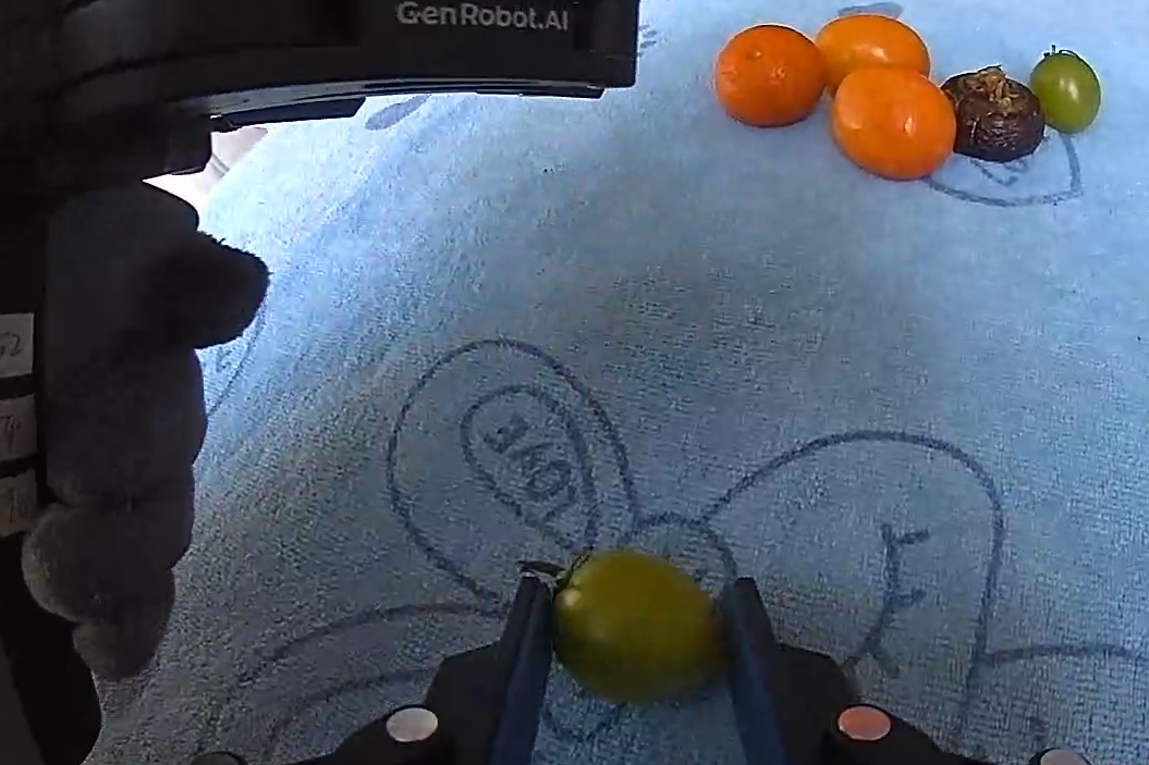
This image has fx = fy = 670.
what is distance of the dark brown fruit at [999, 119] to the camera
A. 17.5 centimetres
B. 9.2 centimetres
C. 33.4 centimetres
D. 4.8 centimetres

A.

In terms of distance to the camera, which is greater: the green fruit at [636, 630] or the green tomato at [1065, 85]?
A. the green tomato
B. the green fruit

A.

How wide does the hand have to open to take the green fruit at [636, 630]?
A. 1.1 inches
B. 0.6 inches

A.

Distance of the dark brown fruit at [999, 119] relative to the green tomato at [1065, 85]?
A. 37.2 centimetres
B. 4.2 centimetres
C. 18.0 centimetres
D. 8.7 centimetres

B.

